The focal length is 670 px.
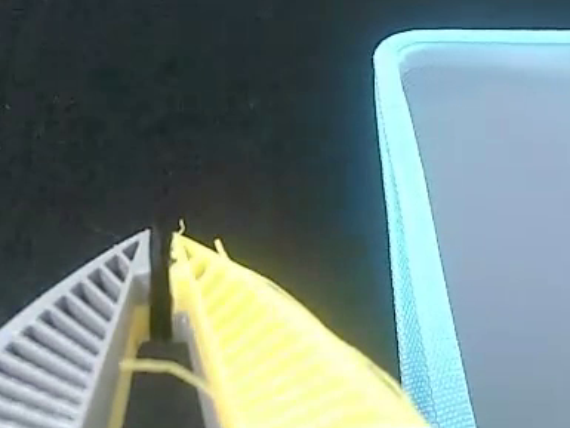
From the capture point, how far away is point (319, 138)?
27.2 cm

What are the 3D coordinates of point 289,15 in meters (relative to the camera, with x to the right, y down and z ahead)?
(0.002, -0.097, 0.322)

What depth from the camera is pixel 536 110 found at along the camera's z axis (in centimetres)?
27.7

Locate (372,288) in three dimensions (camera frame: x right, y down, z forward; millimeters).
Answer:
(29, 25, 233)

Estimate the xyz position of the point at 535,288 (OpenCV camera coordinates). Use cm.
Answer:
(8.3, 2.4, 23.5)

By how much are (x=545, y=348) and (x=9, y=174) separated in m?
0.196

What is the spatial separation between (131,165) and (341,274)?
0.090 m

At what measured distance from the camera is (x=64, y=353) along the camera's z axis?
0.315 feet

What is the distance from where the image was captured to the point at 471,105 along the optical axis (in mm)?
277

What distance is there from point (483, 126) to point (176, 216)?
12.5 cm

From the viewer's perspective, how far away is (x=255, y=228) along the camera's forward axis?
0.240 m

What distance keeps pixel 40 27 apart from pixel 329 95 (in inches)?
5.47

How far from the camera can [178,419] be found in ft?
0.656

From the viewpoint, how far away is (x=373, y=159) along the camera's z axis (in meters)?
0.268

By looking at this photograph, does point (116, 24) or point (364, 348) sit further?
point (116, 24)

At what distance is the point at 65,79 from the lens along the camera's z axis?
282mm

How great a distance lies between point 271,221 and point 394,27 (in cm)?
13.5

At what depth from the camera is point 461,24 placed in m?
0.328

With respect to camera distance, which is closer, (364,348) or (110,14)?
(364,348)

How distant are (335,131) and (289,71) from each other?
4.0 centimetres
